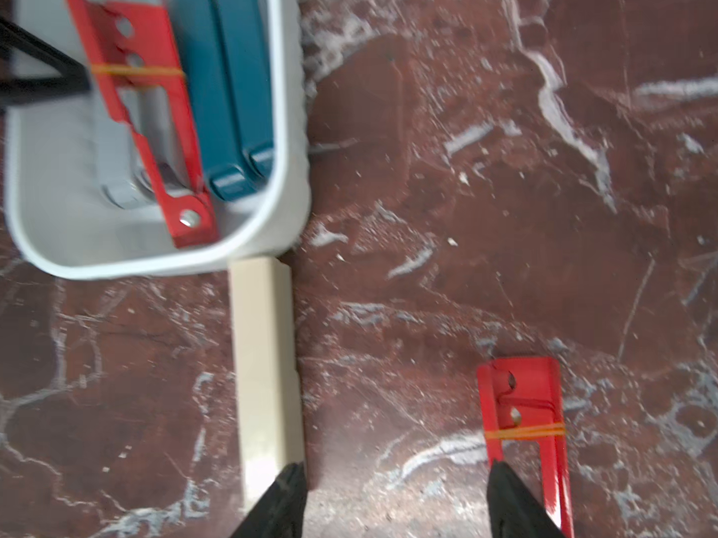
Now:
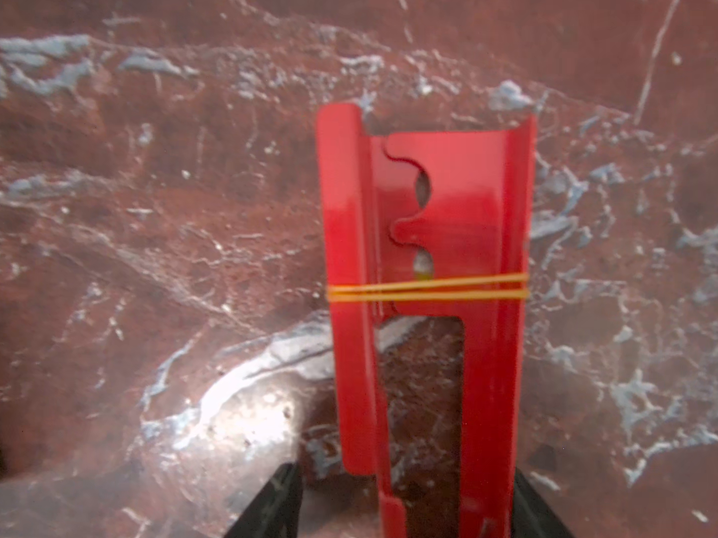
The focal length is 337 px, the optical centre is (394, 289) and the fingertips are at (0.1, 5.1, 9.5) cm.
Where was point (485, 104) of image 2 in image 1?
[546, 346]
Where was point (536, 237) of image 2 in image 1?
[571, 408]
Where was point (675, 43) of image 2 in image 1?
[634, 329]
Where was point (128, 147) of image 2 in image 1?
[391, 348]
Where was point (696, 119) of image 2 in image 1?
[648, 363]
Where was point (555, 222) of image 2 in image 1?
[580, 402]
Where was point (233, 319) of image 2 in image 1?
[424, 427]
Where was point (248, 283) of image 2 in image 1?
[433, 411]
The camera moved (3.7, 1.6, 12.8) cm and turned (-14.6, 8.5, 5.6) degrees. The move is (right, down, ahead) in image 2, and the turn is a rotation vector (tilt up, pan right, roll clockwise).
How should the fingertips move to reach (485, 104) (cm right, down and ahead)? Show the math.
In image 1: (546, 346)
Lens distortion: small, but non-square pixels can throw off triangulation
Estimated depth ≈ 8.9 cm
Right of the camera ≈ 2.4 cm
Down from the camera ≈ -4.6 cm
Offset = (right, down, depth) - fingertips = (2.4, -4.6, 8.9) - (0.1, 5.1, 9.5) = (2.3, -9.7, -0.6) cm
Between the fingers? no
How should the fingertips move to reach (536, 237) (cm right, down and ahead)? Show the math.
In image 1: (571, 408)
Lens distortion: small, but non-square pixels can throw off triangulation
Estimated depth ≈ 9.4 cm
Right of the camera ≈ 3.9 cm
Down from the camera ≈ -1.3 cm
Offset = (right, down, depth) - fingertips = (3.9, -1.3, 9.4) - (0.1, 5.1, 9.5) = (3.8, -6.4, -0.1) cm
Between the fingers? no
